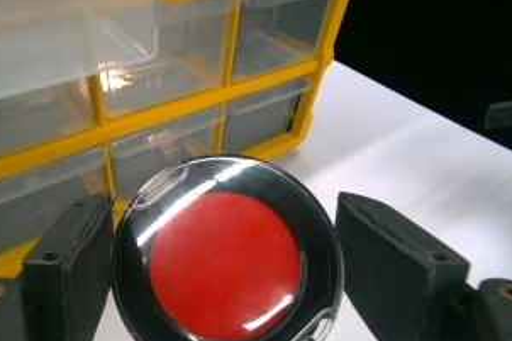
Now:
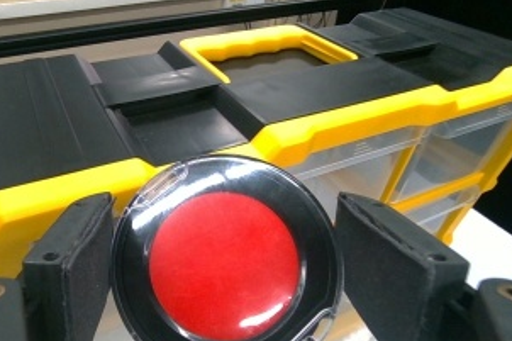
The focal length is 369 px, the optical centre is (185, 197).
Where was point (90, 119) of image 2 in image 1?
out of view
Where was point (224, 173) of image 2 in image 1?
moved
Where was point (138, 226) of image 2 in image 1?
moved
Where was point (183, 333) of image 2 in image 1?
moved
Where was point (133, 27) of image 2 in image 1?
out of view
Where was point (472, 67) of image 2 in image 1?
out of view
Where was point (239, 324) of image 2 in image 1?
moved
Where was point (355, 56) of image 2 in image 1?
out of view
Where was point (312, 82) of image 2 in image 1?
out of view
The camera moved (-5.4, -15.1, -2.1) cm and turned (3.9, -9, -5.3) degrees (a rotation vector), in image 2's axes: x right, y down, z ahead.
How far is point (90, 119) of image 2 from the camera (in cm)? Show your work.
Same point in image 1: out of view, so can't triangulate
Depth ≈ 18.9 cm
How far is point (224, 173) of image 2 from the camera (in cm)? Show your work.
Same point in image 1: it moved, so can't triangulate
Depth ≈ 9.0 cm
